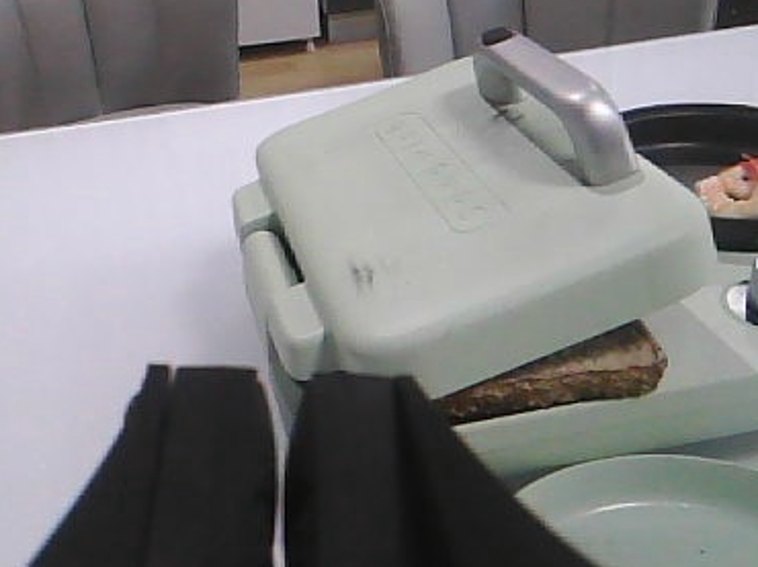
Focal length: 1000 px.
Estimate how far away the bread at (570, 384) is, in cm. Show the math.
Physical size ≈ 8.1 cm
Edge pixels: (482, 419), (661, 349)
Apparent size = √((661 − 482)² + (419 − 349)²) = 192 px
Depth = focal length × physical size ÷ apparent size = 1000 × 8.1 ÷ 192 = 42.2 cm
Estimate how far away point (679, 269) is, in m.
0.406
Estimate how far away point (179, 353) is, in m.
0.585
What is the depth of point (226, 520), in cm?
8.5
